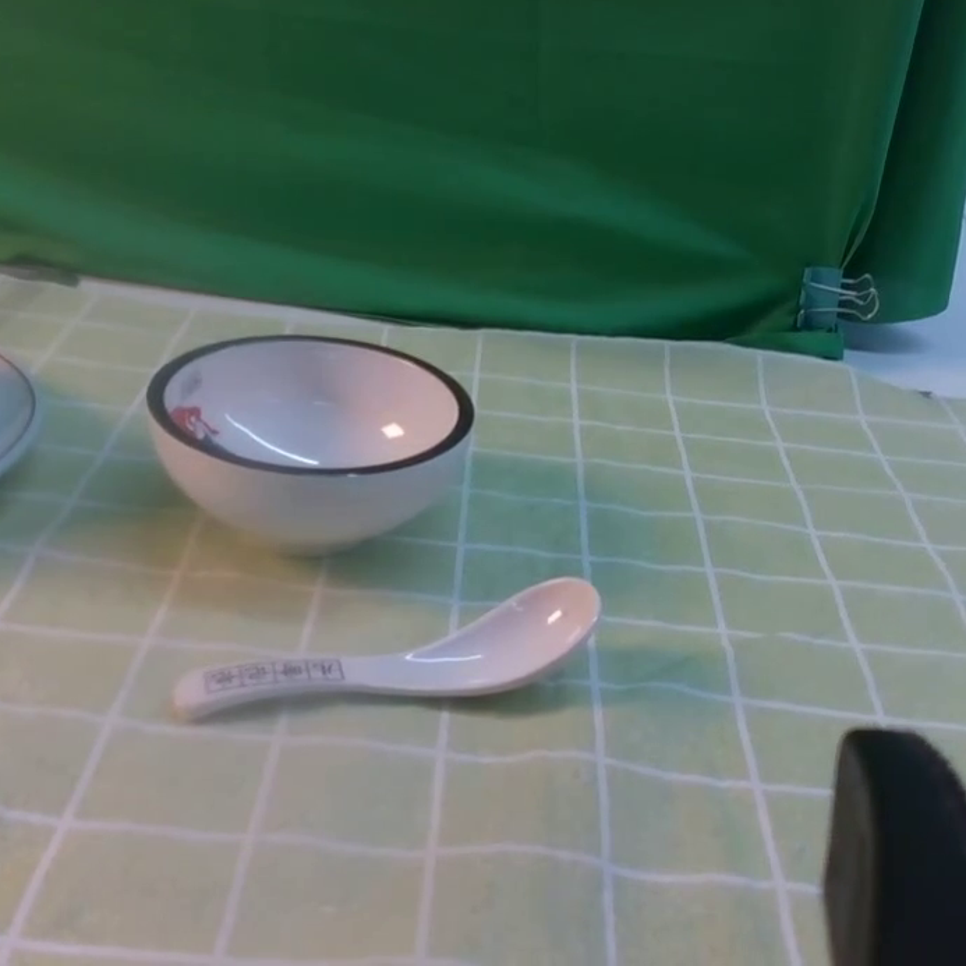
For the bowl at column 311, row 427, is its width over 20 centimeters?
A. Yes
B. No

B. No

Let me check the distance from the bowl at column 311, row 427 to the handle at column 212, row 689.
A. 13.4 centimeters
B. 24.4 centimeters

A. 13.4 centimeters

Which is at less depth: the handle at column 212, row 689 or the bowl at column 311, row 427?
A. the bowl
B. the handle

B. the handle

